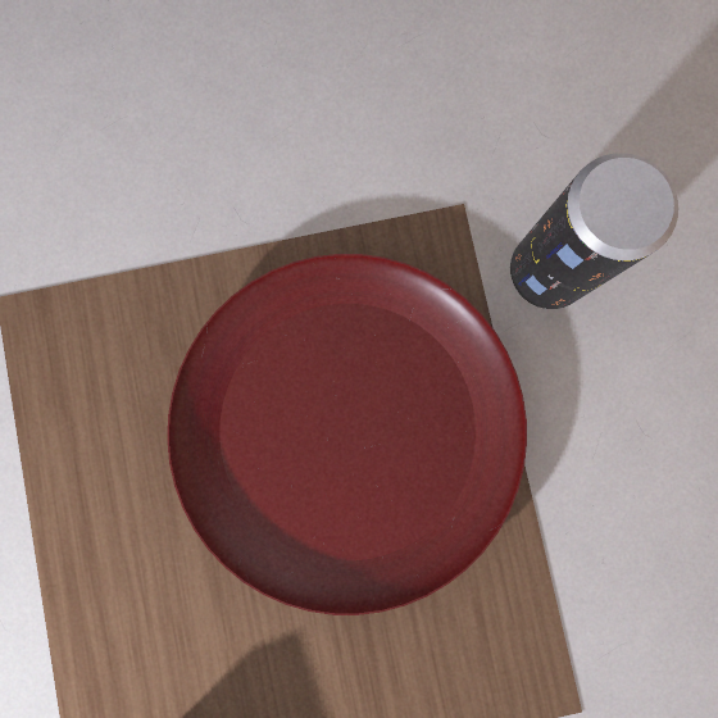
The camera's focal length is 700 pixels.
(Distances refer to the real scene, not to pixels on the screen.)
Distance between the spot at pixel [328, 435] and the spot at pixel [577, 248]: 19 cm
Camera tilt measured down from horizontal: 83°
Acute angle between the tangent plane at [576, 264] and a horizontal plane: 90°
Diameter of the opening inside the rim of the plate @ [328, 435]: 22 cm
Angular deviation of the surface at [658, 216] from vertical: 90°
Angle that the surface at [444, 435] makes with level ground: 0°
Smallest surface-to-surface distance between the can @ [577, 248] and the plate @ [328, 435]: 3 cm
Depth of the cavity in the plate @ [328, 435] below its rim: 2 cm
